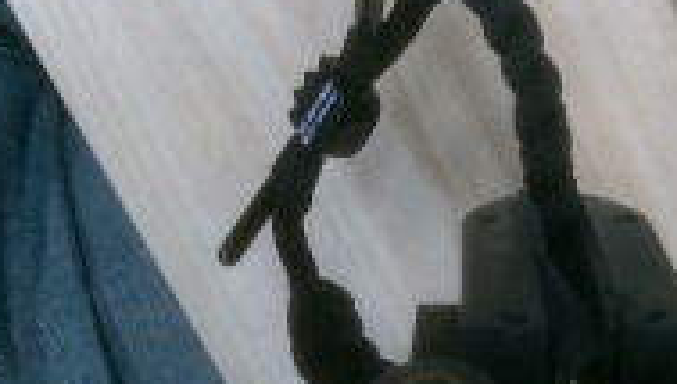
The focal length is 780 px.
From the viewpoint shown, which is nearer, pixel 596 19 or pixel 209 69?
pixel 596 19

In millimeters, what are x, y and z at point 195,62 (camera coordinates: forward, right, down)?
(177, -30, -28)

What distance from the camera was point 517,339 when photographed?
0.073 meters

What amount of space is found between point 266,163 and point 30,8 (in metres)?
0.063

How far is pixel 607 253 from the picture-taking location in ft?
0.272

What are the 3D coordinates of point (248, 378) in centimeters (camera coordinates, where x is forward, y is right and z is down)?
(19.2, -2.0, 4.5)

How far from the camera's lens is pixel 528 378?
0.073m

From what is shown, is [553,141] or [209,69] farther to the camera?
[209,69]

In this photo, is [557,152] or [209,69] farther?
[209,69]

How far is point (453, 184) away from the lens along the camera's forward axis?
6.45 inches

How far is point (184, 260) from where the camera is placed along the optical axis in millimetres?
189

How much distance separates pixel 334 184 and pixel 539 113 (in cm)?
8.7

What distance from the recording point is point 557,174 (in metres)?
0.088

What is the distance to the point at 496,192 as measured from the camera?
0.161 m

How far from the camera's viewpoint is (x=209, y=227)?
185 mm

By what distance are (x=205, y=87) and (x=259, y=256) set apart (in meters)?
0.039

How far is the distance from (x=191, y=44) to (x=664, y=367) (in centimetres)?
13.3

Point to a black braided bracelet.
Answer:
(481, 30)
